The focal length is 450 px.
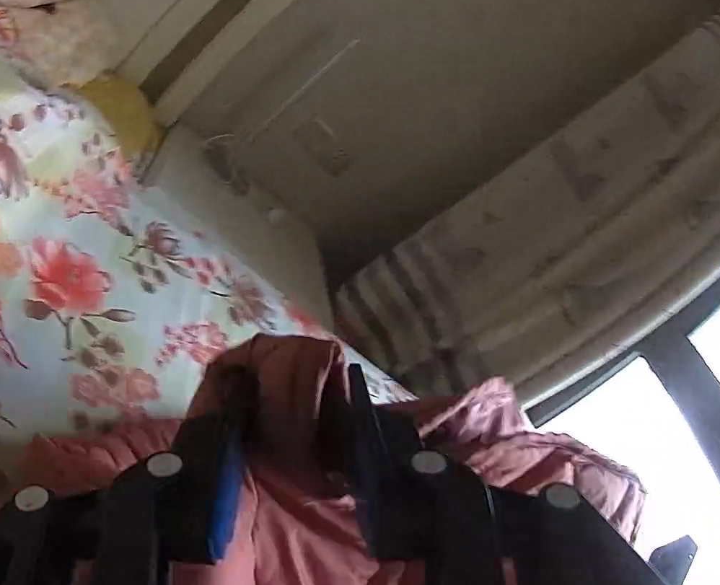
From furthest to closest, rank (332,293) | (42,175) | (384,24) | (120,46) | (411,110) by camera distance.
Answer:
(332,293), (411,110), (384,24), (120,46), (42,175)

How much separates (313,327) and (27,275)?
0.379 m

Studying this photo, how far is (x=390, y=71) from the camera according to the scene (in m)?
1.025

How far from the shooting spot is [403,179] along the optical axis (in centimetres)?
123.4

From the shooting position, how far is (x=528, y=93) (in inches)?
43.98

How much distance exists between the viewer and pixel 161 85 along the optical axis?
2.946 ft

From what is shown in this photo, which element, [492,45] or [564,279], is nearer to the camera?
[564,279]

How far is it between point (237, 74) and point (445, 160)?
2.028ft

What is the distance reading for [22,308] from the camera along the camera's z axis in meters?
0.234

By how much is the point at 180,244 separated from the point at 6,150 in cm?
21.6

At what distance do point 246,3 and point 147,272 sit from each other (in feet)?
2.554

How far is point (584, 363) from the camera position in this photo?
2.447 feet

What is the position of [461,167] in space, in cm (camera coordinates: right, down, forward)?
(30.2, -35.7, 124.2)

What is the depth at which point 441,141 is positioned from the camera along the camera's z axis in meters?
1.179

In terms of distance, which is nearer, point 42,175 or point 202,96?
point 42,175

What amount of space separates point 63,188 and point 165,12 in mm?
736

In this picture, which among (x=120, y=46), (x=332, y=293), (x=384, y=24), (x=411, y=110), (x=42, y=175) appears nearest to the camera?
(x=42, y=175)

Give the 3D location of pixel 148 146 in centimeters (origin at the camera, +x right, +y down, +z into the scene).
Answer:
(-43.4, -30.5, 81.4)

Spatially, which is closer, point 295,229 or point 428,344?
point 428,344

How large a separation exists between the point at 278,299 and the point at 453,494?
1.622 ft

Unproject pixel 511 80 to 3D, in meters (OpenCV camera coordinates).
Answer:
(0.438, -0.574, 1.089)

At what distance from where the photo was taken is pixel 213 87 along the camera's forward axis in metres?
0.951

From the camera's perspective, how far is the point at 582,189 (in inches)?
38.75
